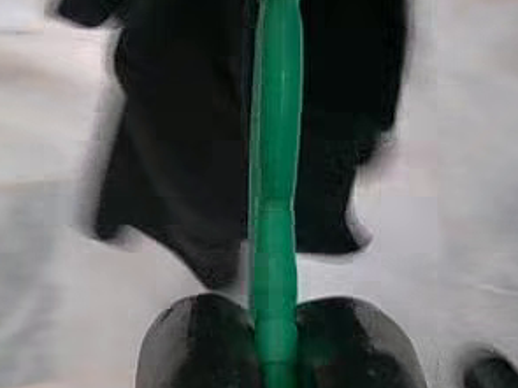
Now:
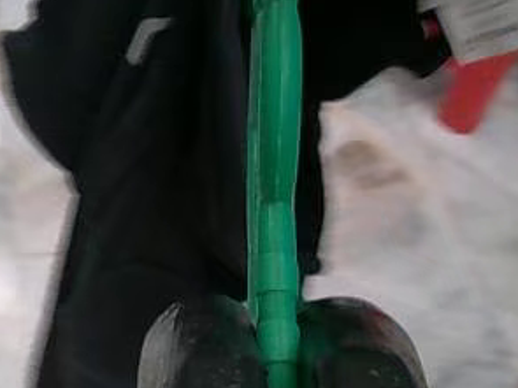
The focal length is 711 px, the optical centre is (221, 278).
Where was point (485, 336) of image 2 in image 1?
out of view
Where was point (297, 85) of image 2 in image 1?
on the gripper
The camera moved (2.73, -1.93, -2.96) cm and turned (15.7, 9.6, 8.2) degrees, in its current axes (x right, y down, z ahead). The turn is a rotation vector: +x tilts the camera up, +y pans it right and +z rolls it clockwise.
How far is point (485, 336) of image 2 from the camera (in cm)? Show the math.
Match in image 1: out of view, so can't triangulate
Depth ≈ 103.2 cm
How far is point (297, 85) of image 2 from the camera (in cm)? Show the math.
Match in image 1: it moves with the camera, so can't triangulate
Depth ≈ 10.8 cm
